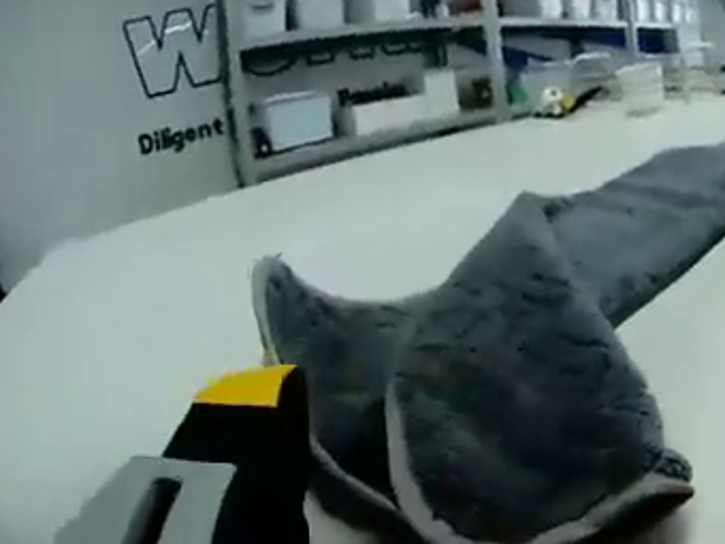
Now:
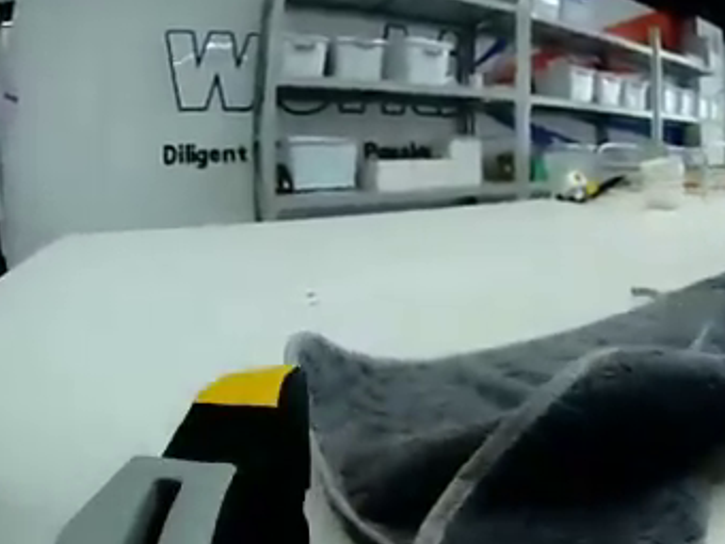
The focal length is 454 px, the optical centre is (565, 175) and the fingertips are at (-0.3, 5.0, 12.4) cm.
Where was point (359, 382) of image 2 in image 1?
[319, 322]
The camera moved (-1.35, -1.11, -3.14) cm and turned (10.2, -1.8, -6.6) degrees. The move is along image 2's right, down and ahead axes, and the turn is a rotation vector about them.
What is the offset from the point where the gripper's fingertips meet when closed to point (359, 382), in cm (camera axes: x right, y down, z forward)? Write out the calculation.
Same point in image 1: (319, 322)
Lens distortion: too large to triangulate
Depth ≈ 21.6 cm
Right of the camera ≈ -11.6 cm
Down from the camera ≈ 11.6 cm
Offset = (right, down, depth) - fingertips = (-11.6, 11.6, 21.6) - (-0.3, 5.0, 12.4) = (-11.3, 6.6, 9.2) cm
Between the fingers? no
